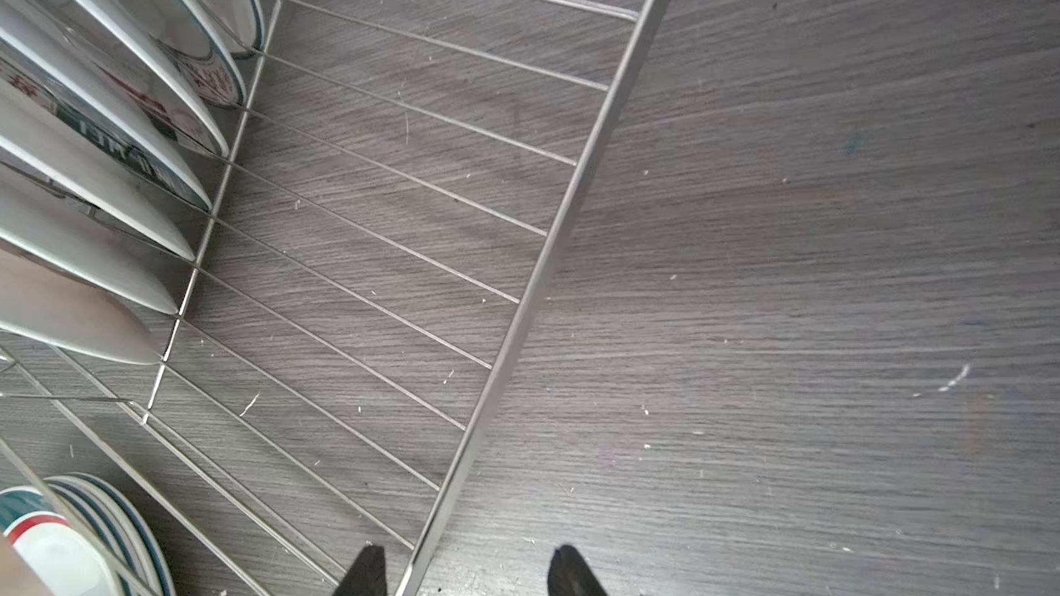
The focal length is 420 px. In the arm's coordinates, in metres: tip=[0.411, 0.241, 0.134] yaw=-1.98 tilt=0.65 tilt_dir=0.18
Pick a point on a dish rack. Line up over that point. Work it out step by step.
Dish rack: pixel (482, 216)
Going straight down, the gripper lands at: (562, 450)
Gap right in the picture ≈ -0.038 m
Gap up in the picture ≈ 0.111 m
Picture right, in the arm's axes = (cos(yaw), sin(yaw)) = (cos(-1.98), sin(-1.98)) = (-0.398, -0.917)
Picture up, in the arm's axes = (-sin(yaw), cos(yaw)) = (0.917, -0.398)
Move = gap right · picture right + gap up · picture up = -0.038 · (-0.398, -0.917) + 0.111 · (0.917, -0.398) = (0.117, -0.009) m
Goal = tip + move = (0.411, 0.241) + (0.117, -0.009) = (0.528, 0.232) m
Length of the move = √(0.117² + (-0.009)²) = 0.117 m
Lined up before the move (within 0.02 m)? 0.117 ≥ 0.02, so no
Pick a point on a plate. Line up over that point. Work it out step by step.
Plate: pixel (11, 283)
Going straight down, the gripper lands at: (562, 450)
Gap right in the picture ≈ -0.194 m
Gap up in the picture ≈ 0.072 m
Picture right, in the arm's axes = (cos(yaw), sin(yaw)) = (cos(-1.98), sin(-1.98)) = (-0.398, -0.917)
Picture up, in the arm's axes = (-sin(yaw), cos(yaw)) = (0.917, -0.398)
Move = gap right · picture right + gap up · picture up = -0.194 · (-0.398, -0.917) + 0.072 · (0.917, -0.398) = (0.143, 0.149) m
Goal = tip + move = (0.411, 0.241) + (0.143, 0.149) = (0.554, 0.390) m
Length of the move = √(0.143² + 0.149²) = 0.207 m
Lined up before the move (within 0.02 m)? 0.207 ≥ 0.02, so no
